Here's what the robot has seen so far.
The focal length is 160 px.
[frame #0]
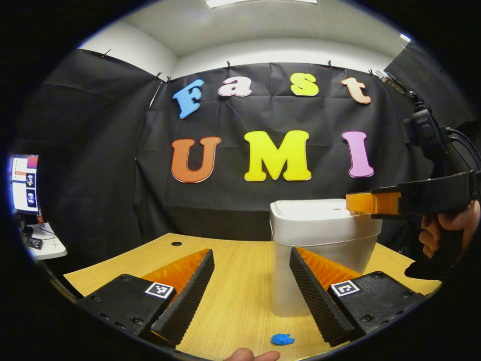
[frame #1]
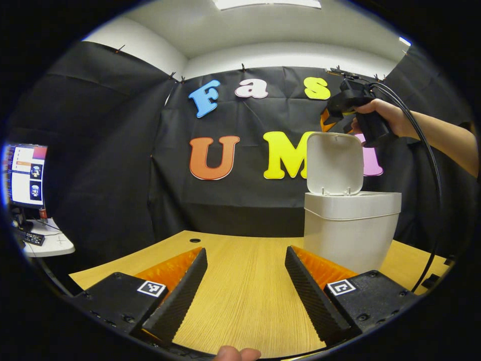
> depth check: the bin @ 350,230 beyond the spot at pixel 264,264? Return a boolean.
false
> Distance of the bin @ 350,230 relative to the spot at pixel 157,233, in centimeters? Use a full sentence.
The real-world distance between the spot at pixel 157,233 and the bin @ 350,230 is approximately 100.2 cm.
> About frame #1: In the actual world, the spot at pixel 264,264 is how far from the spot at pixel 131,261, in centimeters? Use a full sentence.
The direct distance between the spot at pixel 264,264 and the spot at pixel 131,261 works out to 44.5 cm.
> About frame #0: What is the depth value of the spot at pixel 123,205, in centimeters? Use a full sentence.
Along the camera's viewing axis, the spot at pixel 123,205 is 75.9 cm out.
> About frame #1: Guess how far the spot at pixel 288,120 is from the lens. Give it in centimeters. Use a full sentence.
The distance between the camera and the spot at pixel 288,120 comes out to 84.1 cm.
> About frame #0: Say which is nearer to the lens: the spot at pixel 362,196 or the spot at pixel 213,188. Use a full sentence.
In the depth comparison of the spot at pixel 362,196 and the spot at pixel 213,188, the closer one is the spot at pixel 362,196.
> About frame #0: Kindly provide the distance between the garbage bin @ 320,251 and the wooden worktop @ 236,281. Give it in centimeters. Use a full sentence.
The real-world distance between the garbage bin @ 320,251 and the wooden worktop @ 236,281 is approximately 33.8 cm.
